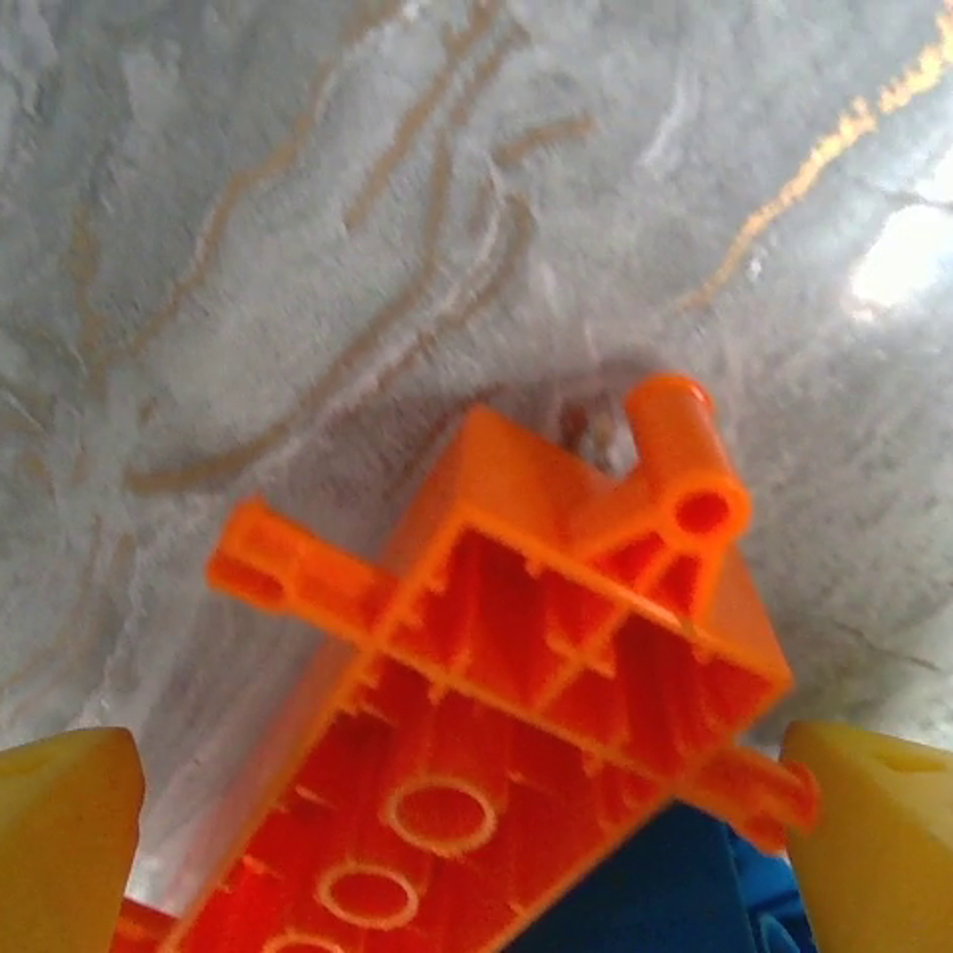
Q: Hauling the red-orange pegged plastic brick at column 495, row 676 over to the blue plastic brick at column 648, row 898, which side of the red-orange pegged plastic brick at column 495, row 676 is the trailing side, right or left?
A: Left
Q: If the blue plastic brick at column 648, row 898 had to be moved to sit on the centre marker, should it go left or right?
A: Left
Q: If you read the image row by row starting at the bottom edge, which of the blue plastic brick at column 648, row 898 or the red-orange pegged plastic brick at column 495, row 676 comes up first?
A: The blue plastic brick
